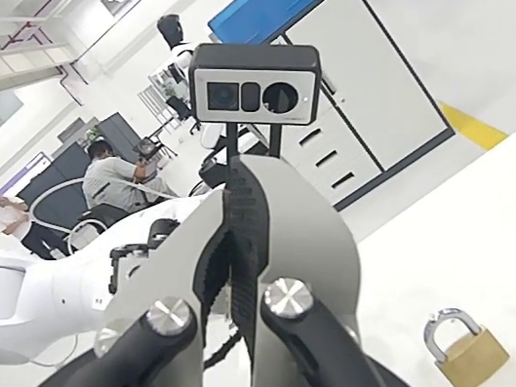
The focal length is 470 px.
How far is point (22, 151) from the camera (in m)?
6.038
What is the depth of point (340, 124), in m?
2.149
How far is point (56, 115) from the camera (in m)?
6.000
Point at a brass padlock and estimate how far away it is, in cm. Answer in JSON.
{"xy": [476, 356], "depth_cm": 31.6}
